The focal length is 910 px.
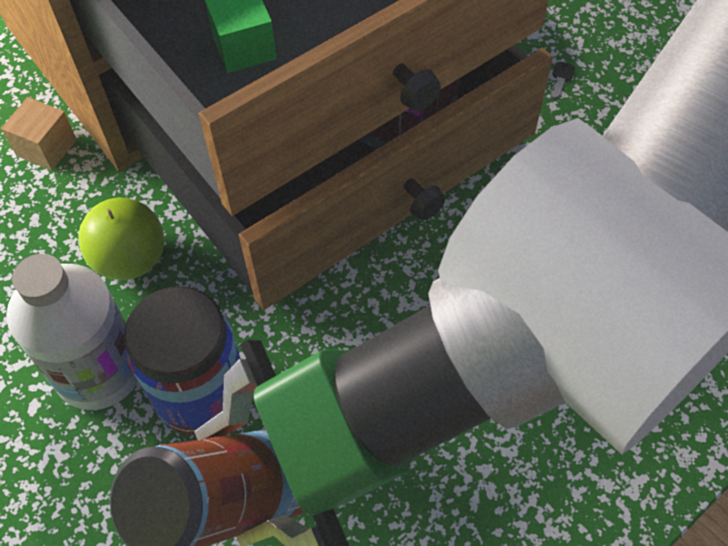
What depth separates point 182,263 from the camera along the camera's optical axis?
71.1cm

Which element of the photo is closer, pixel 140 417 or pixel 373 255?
pixel 140 417

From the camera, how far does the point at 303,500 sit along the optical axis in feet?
1.438

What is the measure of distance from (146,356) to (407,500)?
0.659 feet

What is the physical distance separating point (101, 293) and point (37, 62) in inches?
12.47

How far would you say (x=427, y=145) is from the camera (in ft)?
2.128

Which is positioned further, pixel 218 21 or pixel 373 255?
pixel 373 255

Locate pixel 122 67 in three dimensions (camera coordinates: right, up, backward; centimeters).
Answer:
(-16.6, 14.1, -62.4)

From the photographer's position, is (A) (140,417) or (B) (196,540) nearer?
(B) (196,540)

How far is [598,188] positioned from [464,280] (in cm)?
7.1

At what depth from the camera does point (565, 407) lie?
0.647 meters

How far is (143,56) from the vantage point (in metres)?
0.556

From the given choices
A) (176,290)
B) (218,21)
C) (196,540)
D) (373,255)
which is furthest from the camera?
(373,255)

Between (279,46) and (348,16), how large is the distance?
2.25 inches

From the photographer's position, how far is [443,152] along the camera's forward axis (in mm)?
673

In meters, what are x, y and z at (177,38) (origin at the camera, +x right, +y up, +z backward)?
(-0.135, 0.171, -0.662)

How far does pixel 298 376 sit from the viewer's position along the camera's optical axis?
17.51 inches

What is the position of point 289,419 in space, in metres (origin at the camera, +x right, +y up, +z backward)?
(-0.036, -0.071, -0.444)

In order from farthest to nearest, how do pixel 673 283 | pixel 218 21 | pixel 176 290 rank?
1. pixel 218 21
2. pixel 176 290
3. pixel 673 283

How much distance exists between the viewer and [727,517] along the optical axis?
52.89 inches

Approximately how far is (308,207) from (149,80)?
129 mm

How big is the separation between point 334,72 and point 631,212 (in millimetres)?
233

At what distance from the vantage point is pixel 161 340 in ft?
1.847
